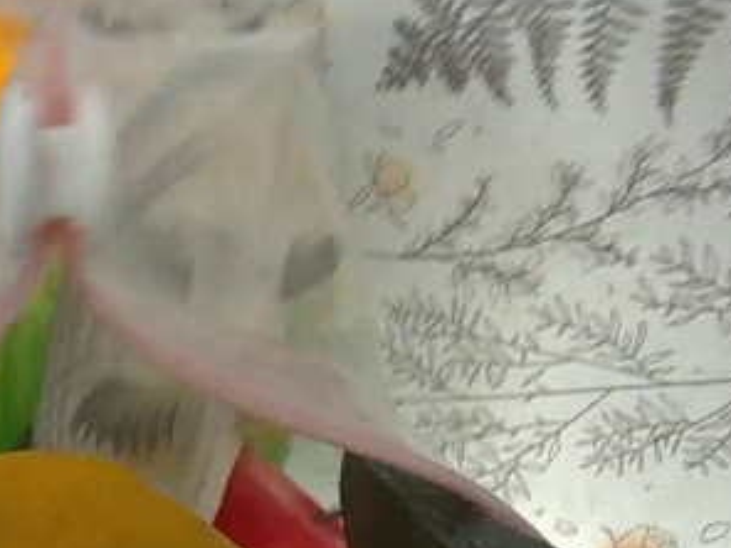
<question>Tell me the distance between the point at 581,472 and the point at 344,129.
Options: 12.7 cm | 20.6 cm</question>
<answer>12.7 cm</answer>
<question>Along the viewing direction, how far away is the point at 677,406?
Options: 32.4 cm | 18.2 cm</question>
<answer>32.4 cm</answer>
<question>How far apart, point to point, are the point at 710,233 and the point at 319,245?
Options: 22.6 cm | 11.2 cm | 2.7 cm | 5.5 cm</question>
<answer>11.2 cm</answer>
